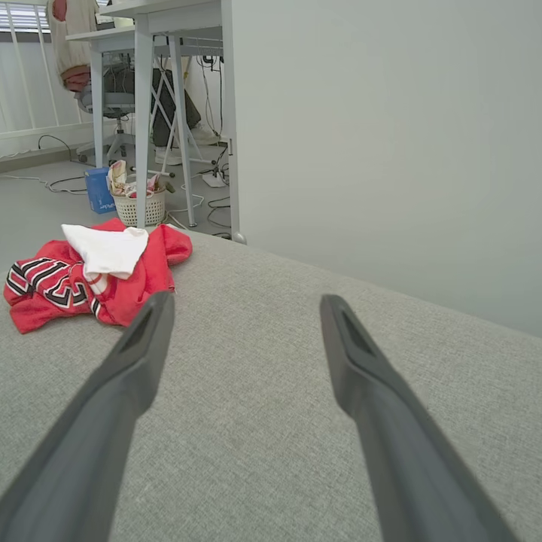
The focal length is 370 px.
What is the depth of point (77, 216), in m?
1.771
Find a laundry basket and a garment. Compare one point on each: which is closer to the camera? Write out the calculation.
Laundry basket: pixel (125, 204), depth ≈ 159.2 cm
Garment: pixel (48, 290), depth ≈ 35.7 cm
Comparison: 35.7 < 159.2
Closer to the camera: garment
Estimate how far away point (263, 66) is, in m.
0.660
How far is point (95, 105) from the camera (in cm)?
175.8
